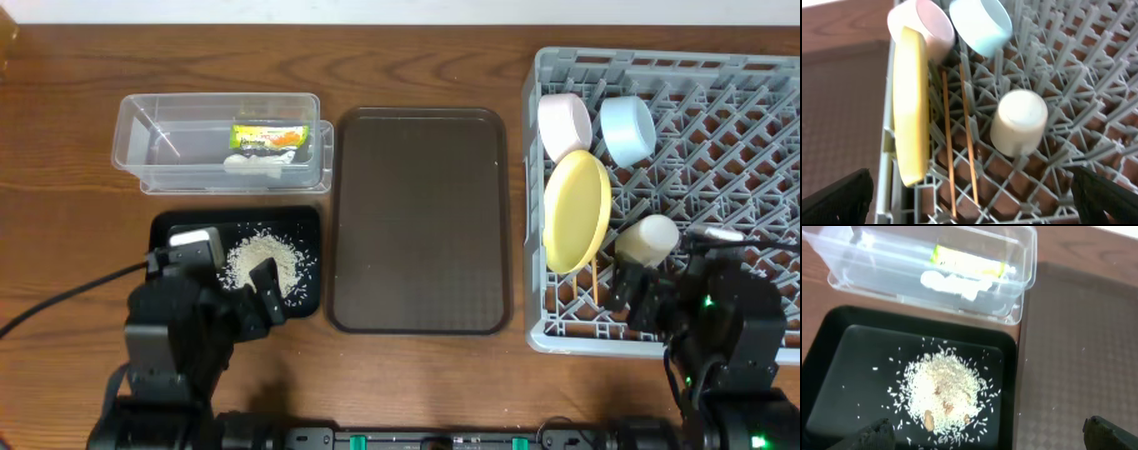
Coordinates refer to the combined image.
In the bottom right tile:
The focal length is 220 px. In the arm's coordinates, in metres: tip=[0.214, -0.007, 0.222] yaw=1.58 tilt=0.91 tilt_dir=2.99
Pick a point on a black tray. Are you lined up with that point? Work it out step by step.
Black tray: pixel (842, 363)
Spot straight below the gripper: (952, 446)
Offset right in the image: about -0.163 m
Offset up in the image: about 0.106 m
Image right, in the arm's axes = (cos(yaw), sin(yaw)) = (cos(1.58), sin(1.58)) = (-0.009, 1.000)
Image up, in the arm's axes = (-sin(yaw), cos(yaw)) = (-1.000, -0.009)
Move = offset right * image right + offset up * image up = -0.163 * (-0.009, 1.000) + 0.106 * (-1.000, -0.009) = (-0.105, -0.164) m
Goal = tip + move = (0.214, -0.007) + (-0.105, -0.164) = (0.109, -0.171) m
Distance to move = sqrt((-0.105)^2 + (-0.164)^2) = 0.195 m
Lined up (within 0.02 m)? 0.195 >= 0.02, so no
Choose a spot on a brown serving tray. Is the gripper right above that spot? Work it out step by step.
Brown serving tray: pixel (1089, 349)
Spot straight below the gripper: (952, 446)
Offset right in the image: about 0.234 m
Offset up in the image: about 0.165 m
Image right, in the arm's axes = (cos(yaw), sin(yaw)) = (cos(1.58), sin(1.58)) = (-0.009, 1.000)
Image up, in the arm's axes = (-sin(yaw), cos(yaw)) = (-1.000, -0.009)
Move = offset right * image right + offset up * image up = 0.234 * (-0.009, 1.000) + 0.165 * (-1.000, -0.009) = (-0.167, 0.233) m
Goal = tip + move = (0.214, -0.007) + (-0.167, 0.233) = (0.047, 0.226) m
Distance to move = sqrt((-0.167)^2 + 0.233^2) = 0.287 m
Lined up (within 0.02 m)? 0.287 >= 0.02, so no
